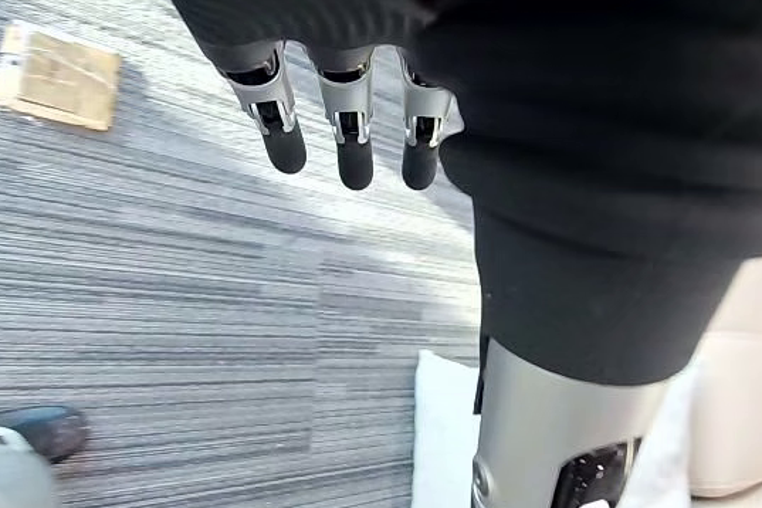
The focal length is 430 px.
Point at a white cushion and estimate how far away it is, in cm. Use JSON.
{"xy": [447, 454], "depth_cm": 65.8}
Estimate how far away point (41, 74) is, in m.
0.478
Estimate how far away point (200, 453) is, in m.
0.523
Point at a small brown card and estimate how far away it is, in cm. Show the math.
Pixel: (56, 75)
Endpoints: (47, 118), (68, 35)
Apparent size = sqrt((68 - 47)**2 + (118 - 35)**2) = 86 px
Physical size ~ 10.3 cm
Depth = focal length * physical size / apparent size = 430 * 10.3 / 86 = 51.5 cm
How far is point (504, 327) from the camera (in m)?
0.074
